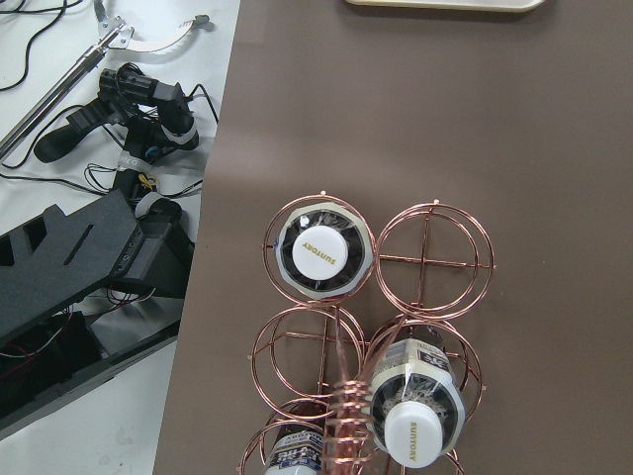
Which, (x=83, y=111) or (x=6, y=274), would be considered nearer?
(x=6, y=274)

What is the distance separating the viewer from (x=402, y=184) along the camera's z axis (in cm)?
45.8

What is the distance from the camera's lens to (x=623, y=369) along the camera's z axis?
1.383 ft

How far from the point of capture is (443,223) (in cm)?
45.1

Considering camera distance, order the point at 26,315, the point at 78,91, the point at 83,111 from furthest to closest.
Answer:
the point at 78,91, the point at 83,111, the point at 26,315

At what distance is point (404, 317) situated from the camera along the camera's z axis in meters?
0.343

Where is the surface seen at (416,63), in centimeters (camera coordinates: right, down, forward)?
(10.0, -17.7, 46.2)

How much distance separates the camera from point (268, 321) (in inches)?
18.37

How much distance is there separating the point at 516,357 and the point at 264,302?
0.250 metres

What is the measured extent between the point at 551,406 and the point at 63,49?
2.417ft

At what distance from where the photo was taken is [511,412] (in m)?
0.434

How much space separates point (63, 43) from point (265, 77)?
0.350 metres

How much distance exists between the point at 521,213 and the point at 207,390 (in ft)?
1.182

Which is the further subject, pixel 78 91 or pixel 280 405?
pixel 78 91

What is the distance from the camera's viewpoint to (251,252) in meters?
0.475

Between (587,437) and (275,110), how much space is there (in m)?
0.436

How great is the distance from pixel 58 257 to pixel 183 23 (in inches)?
13.33

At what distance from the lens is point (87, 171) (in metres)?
0.619

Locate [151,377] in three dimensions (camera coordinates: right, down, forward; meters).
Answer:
(-0.212, 0.176, 0.590)

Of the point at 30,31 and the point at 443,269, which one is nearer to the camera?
the point at 443,269

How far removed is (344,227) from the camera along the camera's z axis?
280 millimetres

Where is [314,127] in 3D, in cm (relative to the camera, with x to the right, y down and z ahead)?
(-0.3, -11.6, 47.3)

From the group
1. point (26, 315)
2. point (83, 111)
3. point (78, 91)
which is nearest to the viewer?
point (26, 315)
